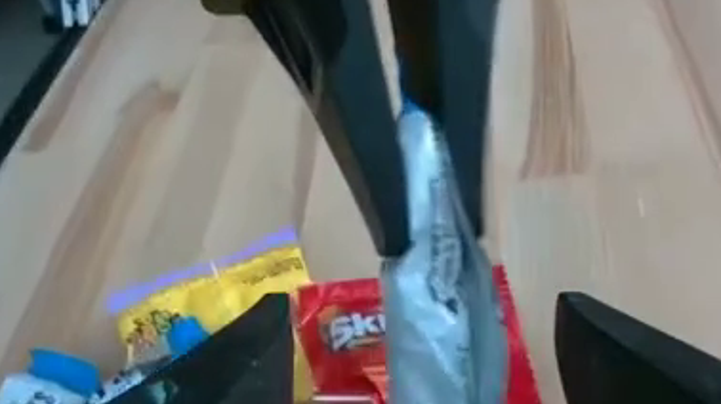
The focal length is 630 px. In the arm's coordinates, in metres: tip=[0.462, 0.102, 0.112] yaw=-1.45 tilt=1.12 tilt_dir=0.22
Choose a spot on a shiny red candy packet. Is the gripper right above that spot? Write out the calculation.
Shiny red candy packet: pixel (340, 319)
Where the gripper would land: (443, 329)
Offset right in the picture ≈ -0.046 m
Offset up in the picture ≈ 0.071 m
Picture right, in the arm's axes = (cos(yaw), sin(yaw)) = (cos(-1.45), sin(-1.45)) = (0.121, -0.993)
Picture up, in the arm's axes = (-sin(yaw), cos(yaw)) = (0.993, 0.121)
Move = offset right × picture right + offset up × picture up = -0.046 × (0.121, -0.993) + 0.071 × (0.993, 0.121) = (0.065, 0.054) m
New position = tip + move = (0.462, 0.102) + (0.065, 0.054) = (0.527, 0.156) m
Length of the move = √(0.065² + 0.054²) = 0.085 m
Lined up (within 0.02 m)? 0.085 ≥ 0.02, so no
